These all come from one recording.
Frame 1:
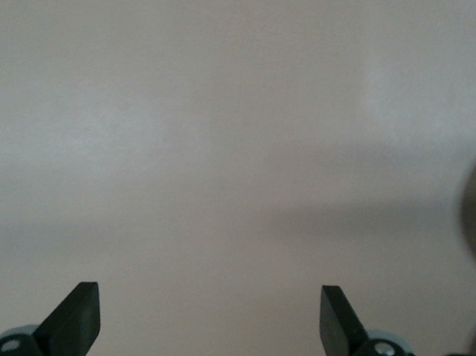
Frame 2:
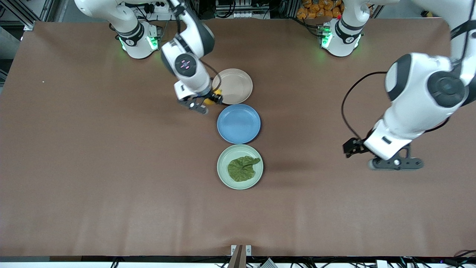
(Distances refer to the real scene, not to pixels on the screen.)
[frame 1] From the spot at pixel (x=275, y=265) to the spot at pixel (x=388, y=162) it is 186 millimetres.
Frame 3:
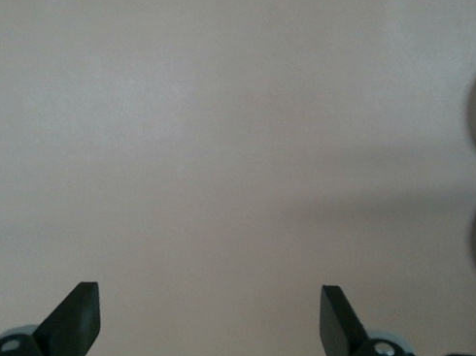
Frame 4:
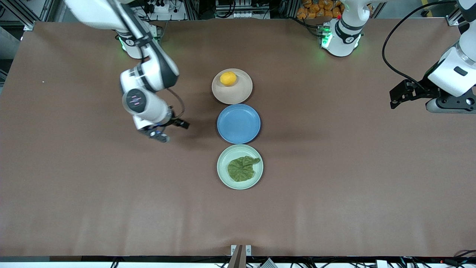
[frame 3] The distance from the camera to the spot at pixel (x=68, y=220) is 614 millimetres.
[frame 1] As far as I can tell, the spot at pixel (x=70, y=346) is 127 millimetres from the camera.
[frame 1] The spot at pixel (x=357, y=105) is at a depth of 453 millimetres.
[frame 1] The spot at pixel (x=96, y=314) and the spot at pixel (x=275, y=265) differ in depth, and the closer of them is the spot at pixel (x=96, y=314).
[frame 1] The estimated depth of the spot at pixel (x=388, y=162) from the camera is 458 millimetres.
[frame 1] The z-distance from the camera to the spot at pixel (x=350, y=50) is 448 millimetres.
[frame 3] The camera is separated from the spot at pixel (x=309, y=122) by 585 millimetres.
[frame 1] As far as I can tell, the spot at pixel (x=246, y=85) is 451 millimetres from the camera.
